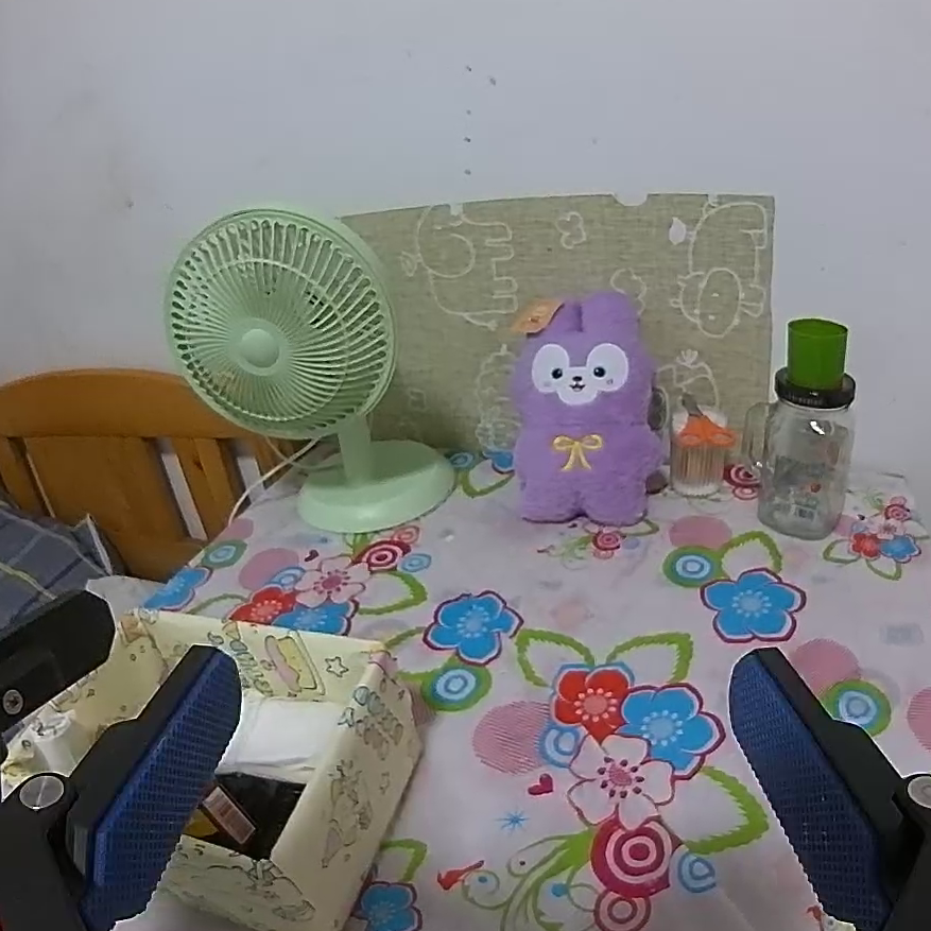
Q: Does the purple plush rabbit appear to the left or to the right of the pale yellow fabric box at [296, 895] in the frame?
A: right
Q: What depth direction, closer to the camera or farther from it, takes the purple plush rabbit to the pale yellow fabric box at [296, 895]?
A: closer
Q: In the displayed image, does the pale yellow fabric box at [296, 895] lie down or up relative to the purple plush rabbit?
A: down
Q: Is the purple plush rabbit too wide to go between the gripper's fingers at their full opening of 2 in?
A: yep
